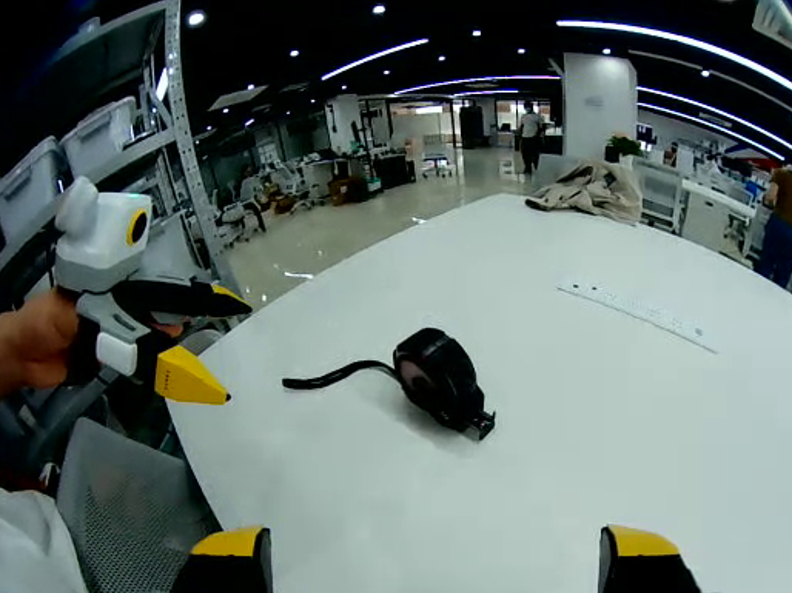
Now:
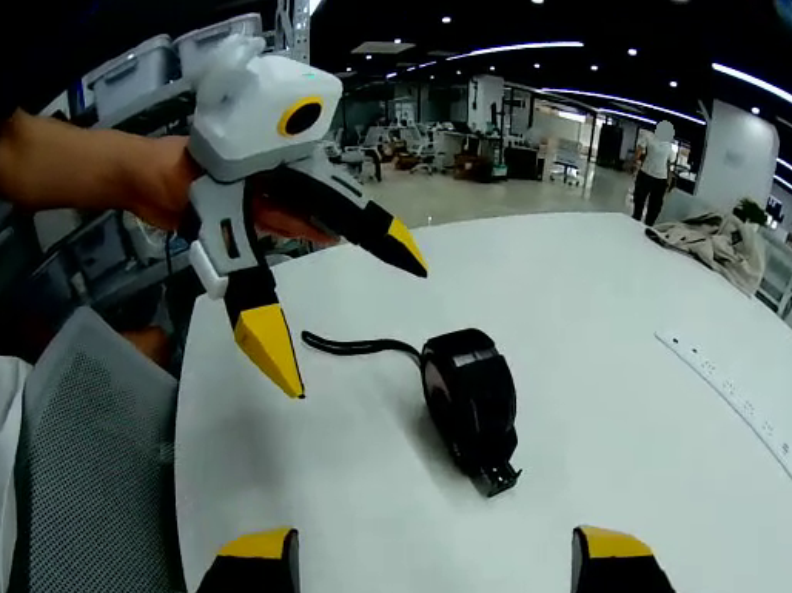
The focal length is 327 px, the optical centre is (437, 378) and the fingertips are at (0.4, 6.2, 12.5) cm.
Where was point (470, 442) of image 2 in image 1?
[452, 406]
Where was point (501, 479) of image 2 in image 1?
[483, 424]
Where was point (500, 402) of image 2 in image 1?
[463, 371]
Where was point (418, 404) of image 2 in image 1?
[399, 398]
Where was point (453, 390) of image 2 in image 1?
[430, 373]
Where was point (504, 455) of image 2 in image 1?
[478, 407]
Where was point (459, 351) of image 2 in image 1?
[424, 345]
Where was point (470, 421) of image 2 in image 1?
[449, 389]
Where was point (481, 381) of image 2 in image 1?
[446, 360]
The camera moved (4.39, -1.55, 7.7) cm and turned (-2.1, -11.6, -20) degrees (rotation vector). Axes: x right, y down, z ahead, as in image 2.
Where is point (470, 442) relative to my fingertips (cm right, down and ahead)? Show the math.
In image 1: (452, 406)
Lens distortion: small
Corrected for the turn = (452, 406) rotated by (2.1, 11.6, 20) degrees = (510, 410)
Parallax in x = 510 - 470 = 40 px
Pixels from centre = 510 - 437 = 73 px
Depth = (focal length * move right - pixels from centre * move ahead) / parallax = (327 * 4.39 - 73 * 7.7) / 40 = (1435.53 - 562.1) / 40 = 873.43 / 40 = 21.8 cm
Right of the camera = (x - centre x) * depth / focal length = (470 - 437) * 21.8 / 327 = 2.2 cm
Down from the camera = (y - centre y) * depth / focal length = (442 - 378) * 21.8 / 327 = 4.3 cm
From the fingertips = (right, down, depth) - fingertips = (2.2, 4.3, 21.8) - (0.4, 6.2, 12.5) = (1.8, -1.9, 9.3) cm
Between the fingers? no
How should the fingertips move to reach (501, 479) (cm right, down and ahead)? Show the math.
In image 1: (483, 424)
Lens distortion: too large to triangulate
Depth by eye ≈ 22.0 cm
Right of the camera ≈ 4.5 cm
Down from the camera ≈ 7.1 cm
From the fingertips = (right, down, depth) - fingertips = (4.5, 7.1, 22.0) - (0.4, 6.2, 12.5) = (4.1, 0.9, 9.5) cm
Between the fingers? no
